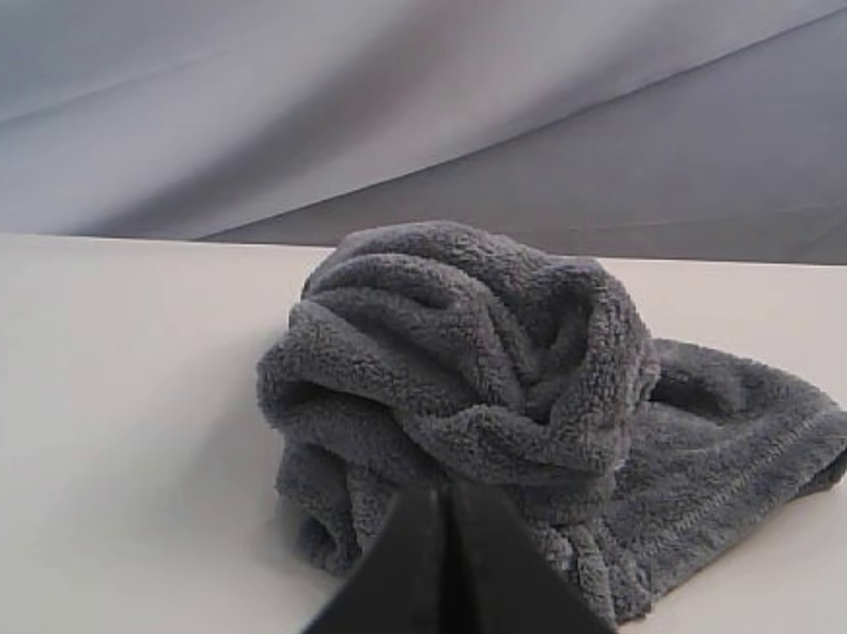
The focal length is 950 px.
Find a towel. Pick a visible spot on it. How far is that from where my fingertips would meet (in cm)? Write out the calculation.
Where the fingertips would meet: pixel (451, 594), depth ≈ 12.0 cm
Towel: pixel (501, 394), depth ≈ 40.8 cm
Ahead = object depth - fingertip depth = 40.8 - 12.0 = 28.8 cm
Right of the fingertips ≈ 2.5 cm
Down from the fingertips ≈ -0.9 cm
Total distance = sqrt(ahead^2 + right^2 + down^2) = sqrt(28.8^2 + 2.5^2 + (-0.9)^2) = 28.9 cm
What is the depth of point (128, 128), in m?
1.082
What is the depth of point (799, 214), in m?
1.107
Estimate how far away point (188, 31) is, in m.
1.031
